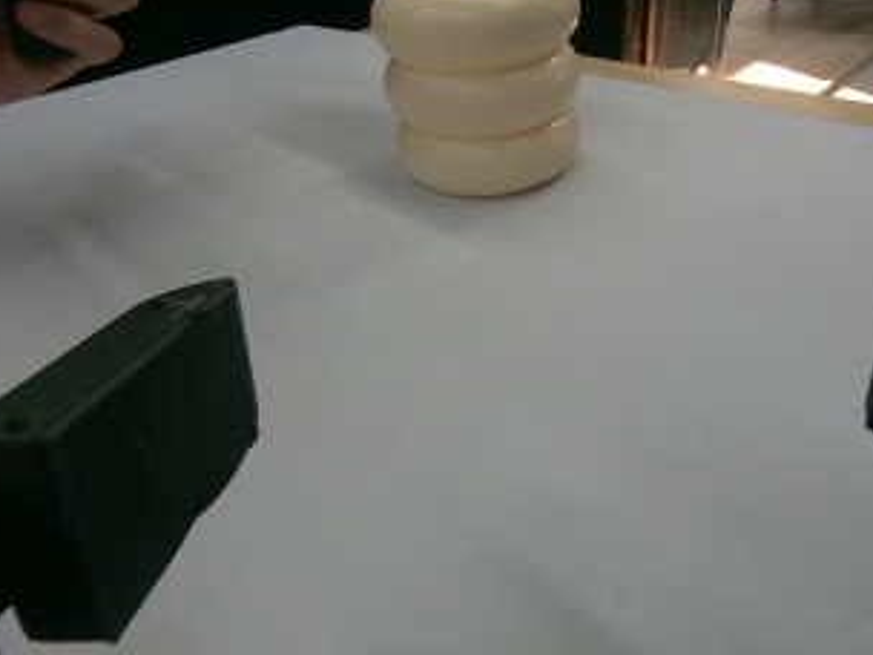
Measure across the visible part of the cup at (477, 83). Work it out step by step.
Actual size: about 9.7 cm
Opposite edges: (386, 92), (577, 75)
Size in the image = sqrt((577 - 386)^2 + (92 - 75)^2) = 192 px
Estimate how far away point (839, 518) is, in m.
0.168
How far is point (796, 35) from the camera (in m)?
3.029
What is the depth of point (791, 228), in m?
0.288
